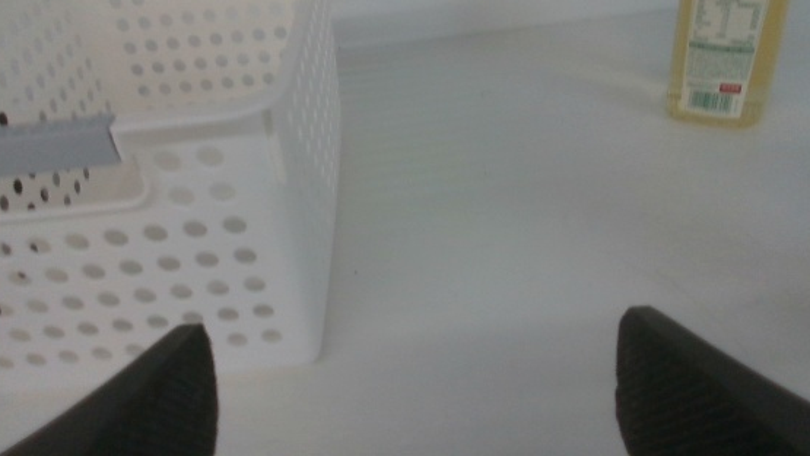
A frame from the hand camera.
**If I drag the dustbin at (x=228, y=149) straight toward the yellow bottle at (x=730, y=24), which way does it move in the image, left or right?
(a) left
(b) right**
b

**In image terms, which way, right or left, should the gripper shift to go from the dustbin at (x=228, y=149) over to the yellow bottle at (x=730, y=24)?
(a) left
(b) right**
b

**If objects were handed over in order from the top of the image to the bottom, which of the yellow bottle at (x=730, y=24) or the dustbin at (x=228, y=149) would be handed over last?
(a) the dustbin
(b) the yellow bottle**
a

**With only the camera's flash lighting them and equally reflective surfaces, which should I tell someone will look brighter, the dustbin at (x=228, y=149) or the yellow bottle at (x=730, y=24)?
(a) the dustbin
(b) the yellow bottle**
a

